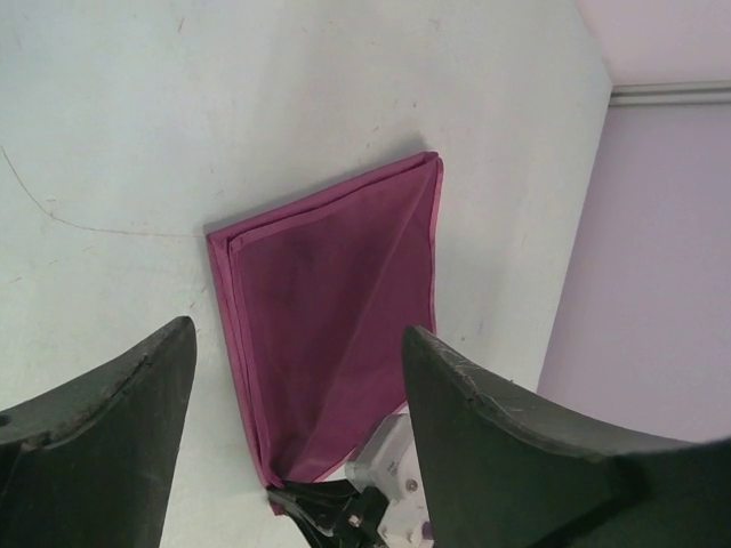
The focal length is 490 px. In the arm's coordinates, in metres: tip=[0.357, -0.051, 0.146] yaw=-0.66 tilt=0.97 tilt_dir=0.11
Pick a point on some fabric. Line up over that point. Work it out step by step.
Fabric: pixel (326, 263)
Going straight down, the gripper lands at: (94, 261)
Gap right in the picture ≈ 0.169 m
Gap up in the picture ≈ -0.030 m
Picture right, in the arm's axes = (cos(yaw), sin(yaw)) = (cos(-0.66), sin(-0.66)) = (0.790, -0.613)
Picture up, in the arm's axes = (-sin(yaw), cos(yaw)) = (0.613, 0.790)
Move = gap right × picture right + gap up × picture up = 0.169 × (0.790, -0.613) + (-0.030) × (0.613, 0.790) = (0.115, -0.127) m
Target = tip + move = (0.357, -0.051) + (0.115, -0.127) = (0.472, -0.178) m
Length of the move = √(0.115² + (-0.127)²) = 0.171 m
Lined up before moving (within 0.02 m)? 0.171 ≥ 0.02, so no
